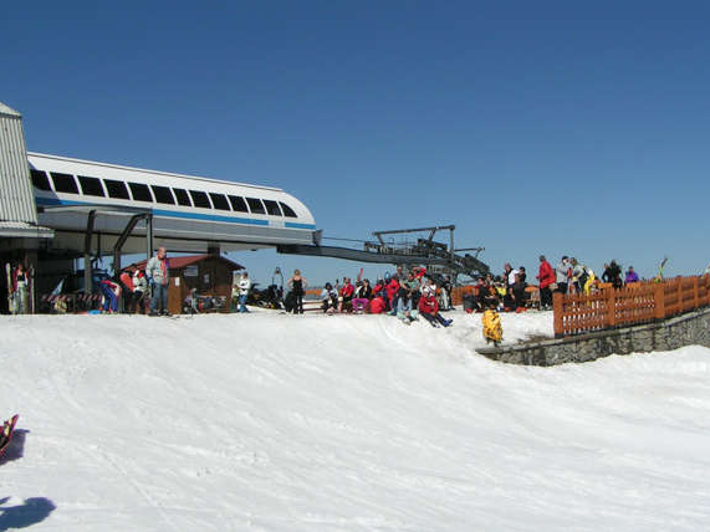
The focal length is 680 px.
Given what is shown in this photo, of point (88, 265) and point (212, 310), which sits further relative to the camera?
point (212, 310)

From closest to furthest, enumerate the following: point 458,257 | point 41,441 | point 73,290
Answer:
point 41,441 < point 73,290 < point 458,257

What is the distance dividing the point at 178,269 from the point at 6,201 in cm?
516

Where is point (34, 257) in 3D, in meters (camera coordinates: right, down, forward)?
(-7.21, -0.18, 15.43)

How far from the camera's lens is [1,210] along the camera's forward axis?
50.1ft

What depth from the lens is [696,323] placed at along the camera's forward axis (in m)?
22.0

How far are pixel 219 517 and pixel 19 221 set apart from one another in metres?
12.4

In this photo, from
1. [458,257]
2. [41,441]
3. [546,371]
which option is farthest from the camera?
[458,257]

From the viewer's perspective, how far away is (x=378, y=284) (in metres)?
17.6

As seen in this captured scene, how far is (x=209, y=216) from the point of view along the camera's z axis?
22.4 m

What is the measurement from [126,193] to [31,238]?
525cm

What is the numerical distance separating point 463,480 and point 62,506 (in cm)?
398

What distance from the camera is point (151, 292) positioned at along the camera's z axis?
13973 millimetres

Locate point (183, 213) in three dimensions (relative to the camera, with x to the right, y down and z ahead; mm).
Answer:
(-5403, -1664, 21540)

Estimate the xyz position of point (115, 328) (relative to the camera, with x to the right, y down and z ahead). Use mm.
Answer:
(-3905, 1022, 11148)

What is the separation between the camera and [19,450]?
6.05 metres

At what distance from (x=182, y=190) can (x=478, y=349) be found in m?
11.8

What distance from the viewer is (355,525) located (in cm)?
542

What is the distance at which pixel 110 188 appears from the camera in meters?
19.8

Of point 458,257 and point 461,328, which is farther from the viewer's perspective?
point 458,257

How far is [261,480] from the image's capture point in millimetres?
6338

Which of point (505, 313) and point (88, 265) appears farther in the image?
point (505, 313)

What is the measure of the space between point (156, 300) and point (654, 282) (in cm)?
1432
